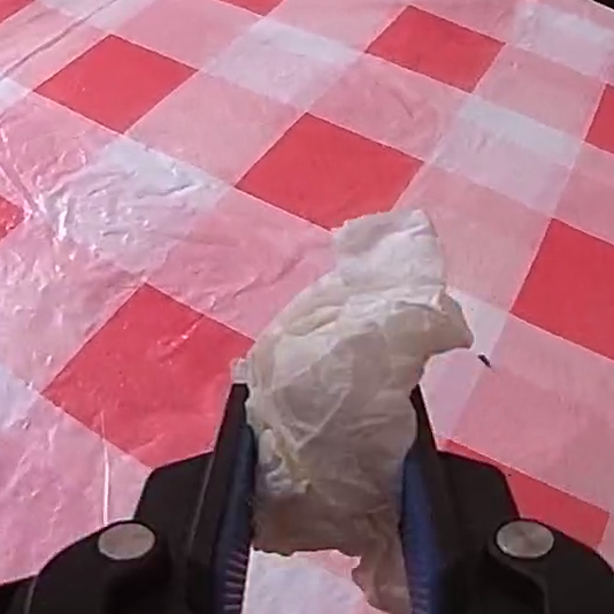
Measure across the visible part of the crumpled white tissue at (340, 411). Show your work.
True span: about 5.6 cm
Edge pixels: (309, 550), (386, 214)
Span in the image = sqrt((386 - 309)^2 + (550 - 214)^2) = 345 px
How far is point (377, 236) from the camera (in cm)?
11.5
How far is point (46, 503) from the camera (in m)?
0.176
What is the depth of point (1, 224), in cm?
24.0
